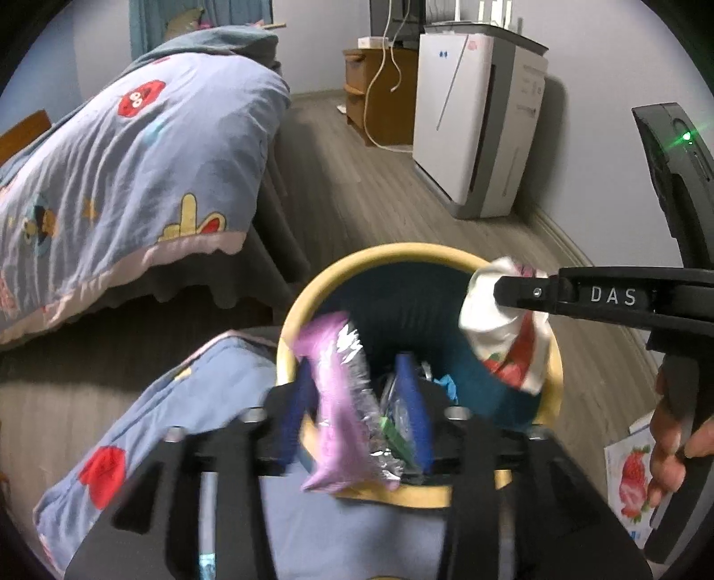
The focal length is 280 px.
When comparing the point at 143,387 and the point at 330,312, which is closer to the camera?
the point at 330,312

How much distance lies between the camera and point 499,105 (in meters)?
0.501

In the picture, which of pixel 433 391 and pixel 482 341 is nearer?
pixel 433 391

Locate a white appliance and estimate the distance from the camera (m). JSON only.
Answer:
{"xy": [477, 121], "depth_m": 0.545}

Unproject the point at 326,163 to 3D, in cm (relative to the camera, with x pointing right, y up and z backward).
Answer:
(-12.9, 54.8, -105.2)

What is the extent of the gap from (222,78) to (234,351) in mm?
307

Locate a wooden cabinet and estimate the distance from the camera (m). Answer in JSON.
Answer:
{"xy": [379, 89], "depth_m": 0.941}

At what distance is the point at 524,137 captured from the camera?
58.3cm

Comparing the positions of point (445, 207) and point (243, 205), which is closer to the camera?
point (243, 205)

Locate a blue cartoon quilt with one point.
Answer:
(133, 170)

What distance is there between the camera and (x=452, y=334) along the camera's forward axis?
36.6 centimetres

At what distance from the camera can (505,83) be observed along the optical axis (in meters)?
0.452

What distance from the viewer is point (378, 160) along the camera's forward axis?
1064 mm

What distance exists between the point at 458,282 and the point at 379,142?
111.3 cm

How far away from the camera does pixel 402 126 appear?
3.601 ft

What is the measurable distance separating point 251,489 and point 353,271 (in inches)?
9.80

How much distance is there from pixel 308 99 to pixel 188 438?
288.0 cm

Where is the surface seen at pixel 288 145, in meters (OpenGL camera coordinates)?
(-0.352, 0.770, -1.236)

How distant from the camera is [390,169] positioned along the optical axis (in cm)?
100.7

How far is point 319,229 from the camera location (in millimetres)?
755
